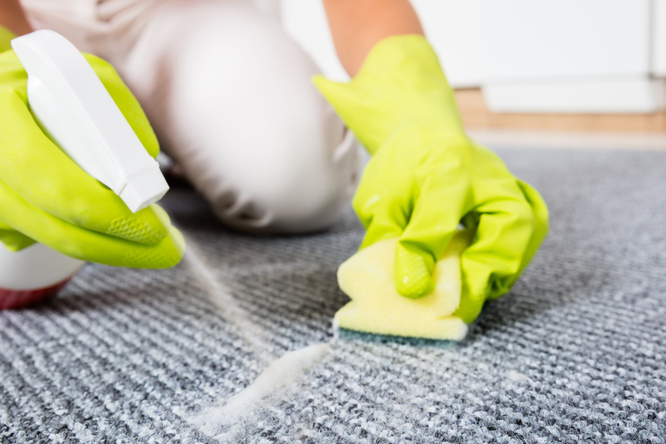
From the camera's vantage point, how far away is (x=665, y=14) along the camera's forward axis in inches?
54.9

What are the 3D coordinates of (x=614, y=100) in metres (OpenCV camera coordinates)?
(0.69, -0.30, 1.54)

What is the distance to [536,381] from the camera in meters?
0.35

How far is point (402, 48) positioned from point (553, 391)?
294 mm

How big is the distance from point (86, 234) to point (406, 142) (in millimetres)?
224

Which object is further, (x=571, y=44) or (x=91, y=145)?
(x=571, y=44)

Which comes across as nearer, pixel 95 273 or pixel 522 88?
pixel 95 273

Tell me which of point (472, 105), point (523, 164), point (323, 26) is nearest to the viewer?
point (523, 164)

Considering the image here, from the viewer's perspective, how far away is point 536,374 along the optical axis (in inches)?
14.2

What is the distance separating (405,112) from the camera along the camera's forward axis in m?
0.47

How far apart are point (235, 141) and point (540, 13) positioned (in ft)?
3.90

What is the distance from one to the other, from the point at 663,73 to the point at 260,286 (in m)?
1.26

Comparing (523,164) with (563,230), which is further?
(523,164)

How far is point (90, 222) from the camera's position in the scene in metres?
0.35

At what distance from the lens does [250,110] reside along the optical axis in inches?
28.5

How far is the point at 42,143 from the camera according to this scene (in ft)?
1.15

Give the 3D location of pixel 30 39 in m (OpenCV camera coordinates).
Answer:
(-0.17, -0.10, 0.35)

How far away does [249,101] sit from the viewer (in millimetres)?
727

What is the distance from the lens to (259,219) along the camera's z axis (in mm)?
759

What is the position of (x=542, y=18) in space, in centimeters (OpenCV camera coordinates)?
(54, -52, 161)

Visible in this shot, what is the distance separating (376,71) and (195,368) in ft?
0.89

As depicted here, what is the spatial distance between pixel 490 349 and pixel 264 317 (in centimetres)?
17

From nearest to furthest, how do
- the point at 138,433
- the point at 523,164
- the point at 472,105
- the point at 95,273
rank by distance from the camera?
the point at 138,433
the point at 95,273
the point at 523,164
the point at 472,105
